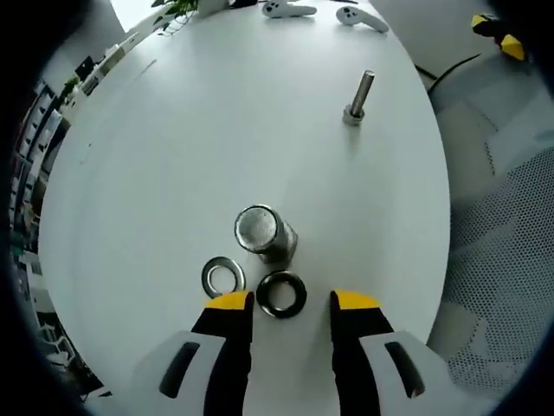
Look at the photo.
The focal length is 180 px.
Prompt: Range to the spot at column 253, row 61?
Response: 8 inches

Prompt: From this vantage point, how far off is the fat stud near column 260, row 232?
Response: 3 inches

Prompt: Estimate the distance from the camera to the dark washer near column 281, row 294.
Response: 5 inches

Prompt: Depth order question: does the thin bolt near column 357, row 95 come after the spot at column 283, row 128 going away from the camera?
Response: no

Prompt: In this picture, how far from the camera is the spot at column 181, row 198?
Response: 6 inches

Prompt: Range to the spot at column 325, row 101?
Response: 7 inches

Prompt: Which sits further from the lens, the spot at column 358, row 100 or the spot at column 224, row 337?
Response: the spot at column 358, row 100

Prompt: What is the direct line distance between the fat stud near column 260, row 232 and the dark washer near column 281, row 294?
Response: 3 inches

